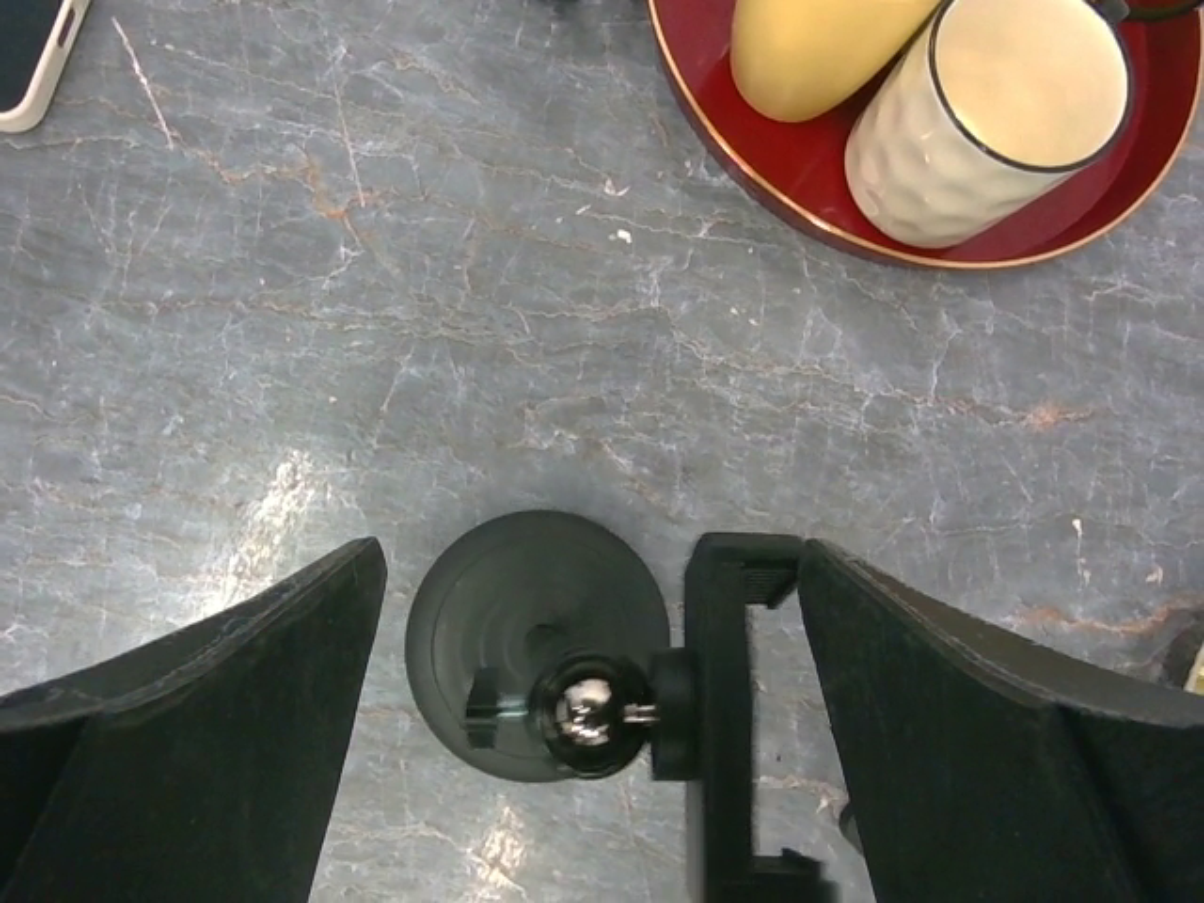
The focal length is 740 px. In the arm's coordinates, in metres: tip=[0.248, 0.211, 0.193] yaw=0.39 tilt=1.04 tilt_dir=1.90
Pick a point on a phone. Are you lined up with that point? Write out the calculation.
Phone: at (31, 64)
Going straight down, the gripper lands at: (548, 571)
Offset right in the image ≈ -0.227 m
Offset up in the image ≈ 0.218 m
Image right, in the arm's axes = (cos(yaw), sin(yaw)) = (cos(0.39), sin(0.39)) = (0.925, 0.380)
Image up, in the arm's axes = (-sin(yaw), cos(yaw)) = (-0.380, 0.925)
Move = offset right × image right + offset up × image up = -0.227 × (0.925, 0.380) + 0.218 × (-0.380, 0.925) = (-0.293, 0.115) m
New position = tip + move = (0.248, 0.211) + (-0.293, 0.115) = (-0.045, 0.326) m
Length of the move = √((-0.293)² + 0.115²) = 0.315 m
Lined up (within 0.02 m)? 0.315 ≥ 0.02, so no
